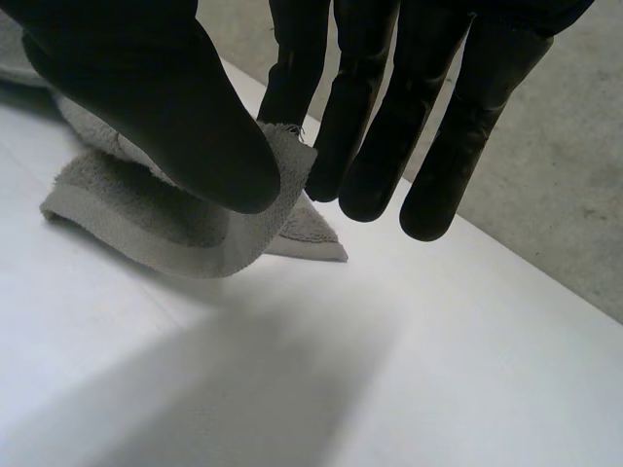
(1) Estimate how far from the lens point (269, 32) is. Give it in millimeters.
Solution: It's roughly 734 millimeters from the lens.
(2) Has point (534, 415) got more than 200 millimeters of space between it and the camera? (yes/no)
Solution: Yes
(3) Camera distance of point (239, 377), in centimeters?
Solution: 24.2 centimeters.
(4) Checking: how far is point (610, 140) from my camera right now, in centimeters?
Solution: Roughly 51.4 centimeters.
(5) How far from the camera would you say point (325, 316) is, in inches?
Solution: 12.6 inches.
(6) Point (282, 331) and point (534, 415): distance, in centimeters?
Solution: Approximately 23.0 centimeters.
